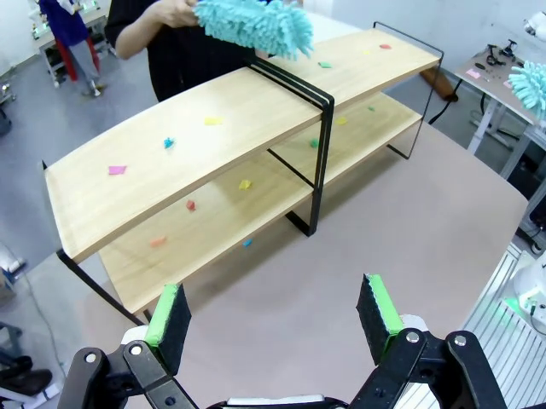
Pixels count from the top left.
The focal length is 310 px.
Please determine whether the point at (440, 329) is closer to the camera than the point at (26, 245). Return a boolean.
True

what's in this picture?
a robot gripper faces a low wooden shelf unit with colourful scraps on it, while someone behind it holds a fluffy teal duster.

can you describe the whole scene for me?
a two-level wooden shelf unit with black metal frames stands on a pale table, dotted with small bits of coloured paper or similar scraps. a person in dark clothes stands behind it holding a fluffy teal duster, and two black gripper fingers with green pads reach in from the bottom. the room around it has a grey floor, other work tables and another person in the background.

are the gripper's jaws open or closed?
they're open, with nothing between them.

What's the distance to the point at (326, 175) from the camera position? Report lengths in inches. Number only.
24.0

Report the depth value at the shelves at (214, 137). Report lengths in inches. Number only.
16.0

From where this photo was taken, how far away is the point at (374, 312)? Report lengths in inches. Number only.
4.5

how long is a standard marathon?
about 42.2 km, or 26.2 miles

